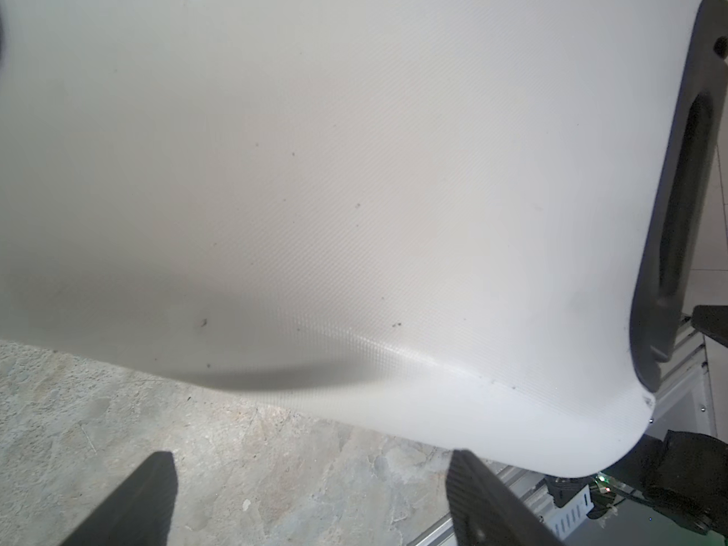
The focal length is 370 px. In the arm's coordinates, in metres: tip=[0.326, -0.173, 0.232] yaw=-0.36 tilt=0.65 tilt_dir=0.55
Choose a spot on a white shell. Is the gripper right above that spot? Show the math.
White shell: pixel (287, 161)
Spot straight below the gripper: (309, 445)
Gap right in the picture ~ -0.007 m
Gap up in the picture ~ 0.071 m
Picture right, in the arm's axes = (cos(yaw), sin(yaw)) = (cos(-0.36), sin(-0.36)) = (0.936, -0.352)
Picture up, in the arm's axes = (-sin(yaw), cos(yaw)) = (0.352, 0.936)
Move = gap right * picture right + gap up * picture up = -0.007 * (0.936, -0.352) + 0.071 * (0.352, 0.936) = (0.018, 0.069) m
Goal = tip + move = (0.326, -0.173) + (0.018, 0.069) = (0.344, -0.104) m
Distance to move = sqrt(0.018**2 + 0.069**2) = 0.071 m
Lined up (within 0.02 m)? 0.071 >= 0.02, so no
